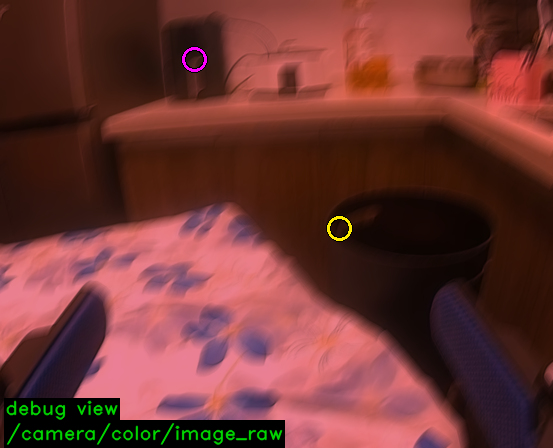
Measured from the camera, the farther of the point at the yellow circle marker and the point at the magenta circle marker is the point at the magenta circle marker.
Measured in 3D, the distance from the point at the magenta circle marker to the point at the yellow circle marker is 0.99 m.
